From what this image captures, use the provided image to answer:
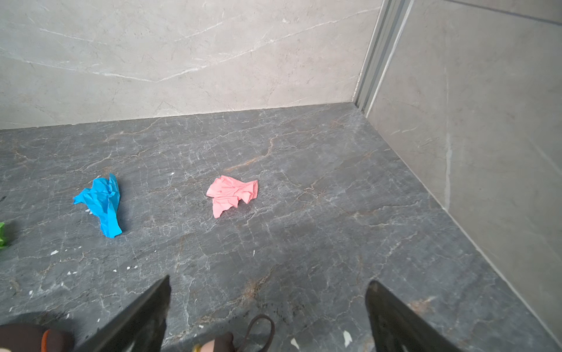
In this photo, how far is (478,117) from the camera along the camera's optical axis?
26.5 centimetres

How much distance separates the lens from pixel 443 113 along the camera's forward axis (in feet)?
1.01

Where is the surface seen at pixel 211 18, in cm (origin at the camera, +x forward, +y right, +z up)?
(33.3, -9.6, 25.1)

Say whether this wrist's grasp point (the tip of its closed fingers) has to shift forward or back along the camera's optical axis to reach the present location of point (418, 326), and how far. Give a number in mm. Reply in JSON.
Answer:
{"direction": "back", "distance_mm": 26}

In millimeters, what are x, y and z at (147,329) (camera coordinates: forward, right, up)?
(74, -45, -54)

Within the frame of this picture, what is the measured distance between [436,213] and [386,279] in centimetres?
12.3

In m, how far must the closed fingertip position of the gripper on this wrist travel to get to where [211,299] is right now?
0.13

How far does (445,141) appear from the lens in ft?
1.02

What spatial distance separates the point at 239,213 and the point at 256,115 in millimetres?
225

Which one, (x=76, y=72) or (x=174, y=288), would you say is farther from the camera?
(x=76, y=72)

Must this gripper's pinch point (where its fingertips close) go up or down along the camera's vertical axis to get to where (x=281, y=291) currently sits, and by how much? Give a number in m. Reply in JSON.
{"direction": "down", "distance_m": 0.058}

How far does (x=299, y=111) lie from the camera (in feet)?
1.38

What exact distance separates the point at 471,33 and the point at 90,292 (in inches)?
21.20

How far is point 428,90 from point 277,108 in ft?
0.87

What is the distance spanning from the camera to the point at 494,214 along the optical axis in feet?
0.84

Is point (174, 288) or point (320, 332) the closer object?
point (320, 332)

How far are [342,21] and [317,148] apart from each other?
0.23 m

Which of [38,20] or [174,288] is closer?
[174,288]

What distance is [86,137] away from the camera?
1.183 ft

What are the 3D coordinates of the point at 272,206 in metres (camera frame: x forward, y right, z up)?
(0.265, 0.005, -0.037)

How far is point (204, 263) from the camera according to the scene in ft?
0.71

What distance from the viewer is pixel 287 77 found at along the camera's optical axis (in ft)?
1.37

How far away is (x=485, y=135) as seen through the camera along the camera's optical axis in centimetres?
25.8

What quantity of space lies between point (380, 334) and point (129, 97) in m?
0.50

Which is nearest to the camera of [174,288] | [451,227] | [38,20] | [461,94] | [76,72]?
[174,288]

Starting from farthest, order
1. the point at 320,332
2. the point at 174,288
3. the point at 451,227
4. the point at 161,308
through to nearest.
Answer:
the point at 451,227
the point at 174,288
the point at 320,332
the point at 161,308

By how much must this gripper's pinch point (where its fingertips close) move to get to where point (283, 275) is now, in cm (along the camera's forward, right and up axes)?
(11.4, 1.7, -4.7)
